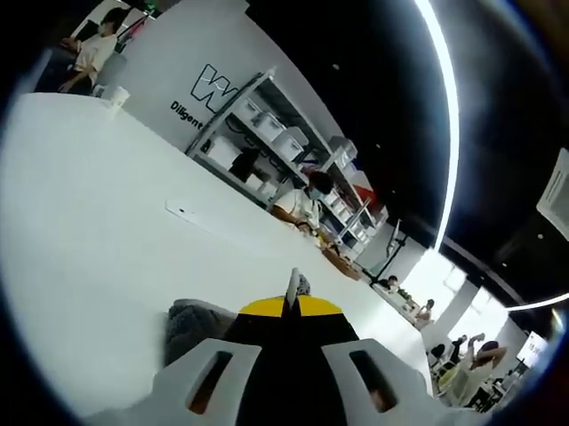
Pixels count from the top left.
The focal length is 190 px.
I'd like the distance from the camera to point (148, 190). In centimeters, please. 24.8cm
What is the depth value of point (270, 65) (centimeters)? 206.5cm
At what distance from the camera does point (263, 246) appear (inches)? 18.6in
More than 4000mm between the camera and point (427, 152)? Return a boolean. False
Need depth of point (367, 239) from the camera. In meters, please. 4.465m
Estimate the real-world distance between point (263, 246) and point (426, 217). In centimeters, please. 466.6cm
